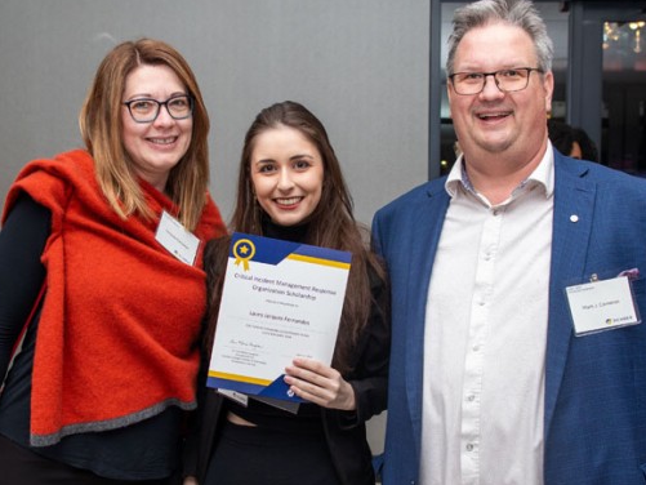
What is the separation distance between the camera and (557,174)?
65.7 inches

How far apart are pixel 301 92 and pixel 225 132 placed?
0.49m

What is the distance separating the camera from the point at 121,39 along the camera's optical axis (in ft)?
16.1

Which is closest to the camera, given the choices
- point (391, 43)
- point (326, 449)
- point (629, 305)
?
point (629, 305)

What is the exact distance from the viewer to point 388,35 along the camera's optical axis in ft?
16.1

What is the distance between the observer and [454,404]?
1620 mm

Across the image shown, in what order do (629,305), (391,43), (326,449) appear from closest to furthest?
(629,305) < (326,449) < (391,43)

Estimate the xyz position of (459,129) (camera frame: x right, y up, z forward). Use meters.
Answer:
(0.26, 0.22, 1.67)

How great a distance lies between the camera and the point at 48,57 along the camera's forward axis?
4931 mm

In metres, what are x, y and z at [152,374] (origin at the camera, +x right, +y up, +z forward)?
(-0.36, -0.28, 1.78)

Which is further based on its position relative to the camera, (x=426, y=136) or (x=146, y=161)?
(x=426, y=136)

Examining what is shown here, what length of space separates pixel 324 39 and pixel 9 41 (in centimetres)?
180

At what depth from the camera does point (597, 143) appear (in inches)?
205

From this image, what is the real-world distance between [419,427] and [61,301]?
0.74m

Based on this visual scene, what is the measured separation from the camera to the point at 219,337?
1746mm

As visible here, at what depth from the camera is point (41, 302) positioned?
173 centimetres

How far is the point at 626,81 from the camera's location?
5181mm

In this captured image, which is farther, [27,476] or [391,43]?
[391,43]

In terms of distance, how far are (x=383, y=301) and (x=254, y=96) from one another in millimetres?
3252

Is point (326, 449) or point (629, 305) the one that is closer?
point (629, 305)

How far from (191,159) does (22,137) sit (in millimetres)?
3325

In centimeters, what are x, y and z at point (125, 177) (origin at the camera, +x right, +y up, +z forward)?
(-42, 14, 180)

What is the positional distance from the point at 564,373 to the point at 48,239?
1024 mm
